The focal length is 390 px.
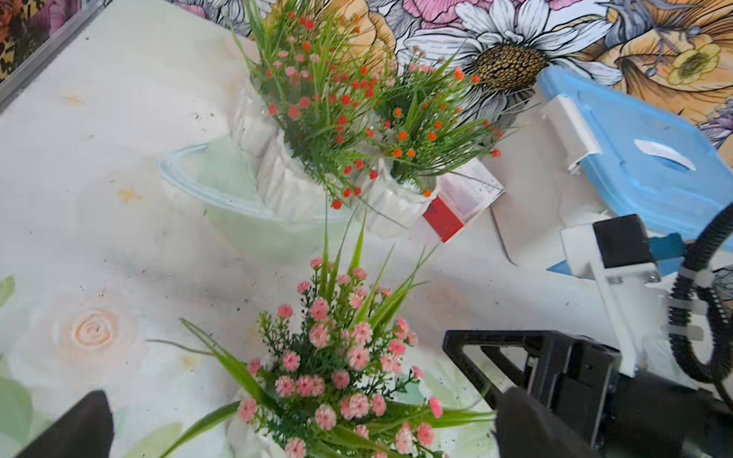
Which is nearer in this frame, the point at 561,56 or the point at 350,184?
the point at 350,184

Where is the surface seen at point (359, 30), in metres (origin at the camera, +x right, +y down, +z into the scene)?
(-0.014, -0.300, 0.613)

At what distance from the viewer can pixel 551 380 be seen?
0.848 feet

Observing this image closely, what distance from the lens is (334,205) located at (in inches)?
13.88

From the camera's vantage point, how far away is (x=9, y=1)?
37.3cm

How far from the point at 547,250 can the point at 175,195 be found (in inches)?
18.81

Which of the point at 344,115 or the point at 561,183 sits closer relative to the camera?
the point at 344,115

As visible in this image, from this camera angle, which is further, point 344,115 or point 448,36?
point 448,36

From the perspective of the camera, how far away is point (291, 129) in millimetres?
386

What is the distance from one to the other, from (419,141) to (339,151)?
0.112 meters

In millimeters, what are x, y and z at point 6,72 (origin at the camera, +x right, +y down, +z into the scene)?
(-444, -180, 411)

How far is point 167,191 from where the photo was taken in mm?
394

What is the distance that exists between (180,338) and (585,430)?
29.7 cm

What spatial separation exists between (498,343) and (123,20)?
1.903ft

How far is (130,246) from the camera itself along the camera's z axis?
0.350 metres

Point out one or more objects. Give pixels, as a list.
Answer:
- clear glass bowl (199, 180)

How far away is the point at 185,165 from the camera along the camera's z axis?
16.49 inches

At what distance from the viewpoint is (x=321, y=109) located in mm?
357
